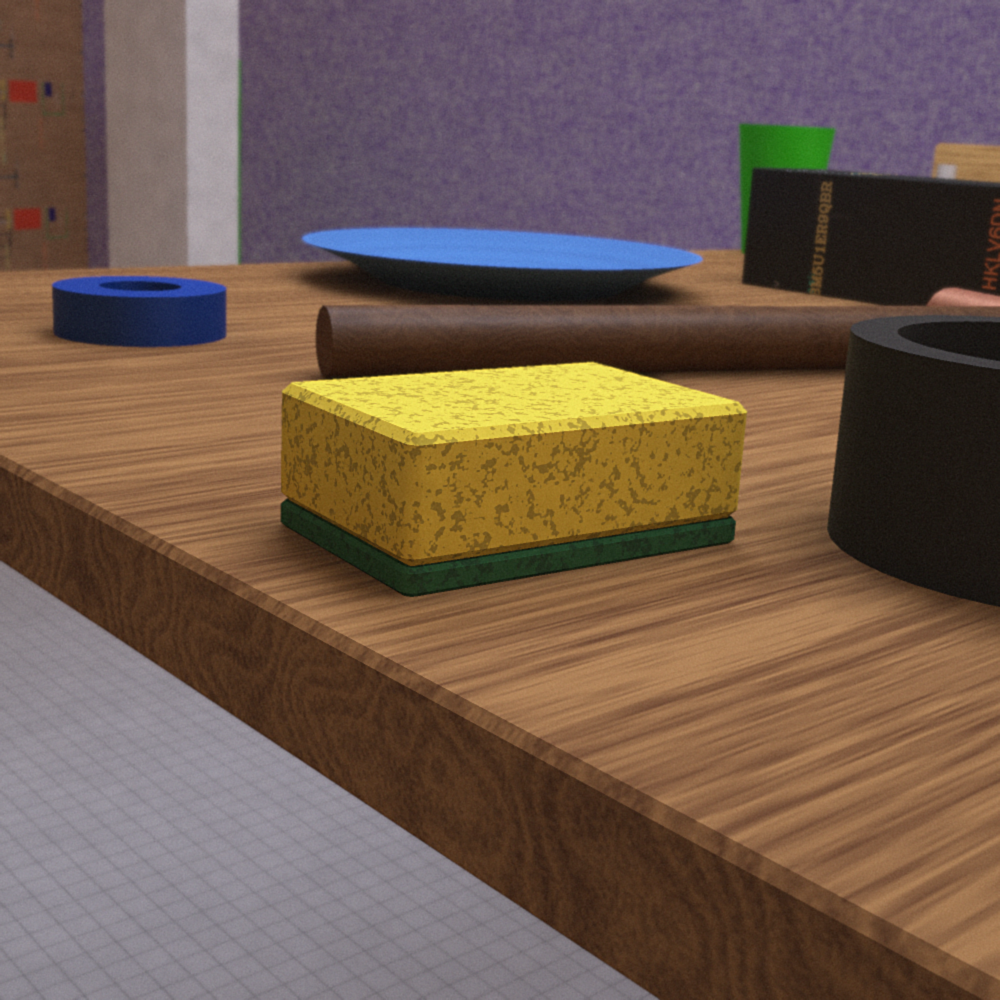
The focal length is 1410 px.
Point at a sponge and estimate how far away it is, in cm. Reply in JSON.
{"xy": [506, 472], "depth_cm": 27.8}
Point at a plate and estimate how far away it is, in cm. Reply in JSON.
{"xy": [501, 254], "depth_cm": 86.7}
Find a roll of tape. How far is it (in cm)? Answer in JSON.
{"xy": [139, 311], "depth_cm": 53.0}
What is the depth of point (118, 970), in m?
1.43
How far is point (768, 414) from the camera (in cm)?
46.9
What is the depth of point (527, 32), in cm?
350.9
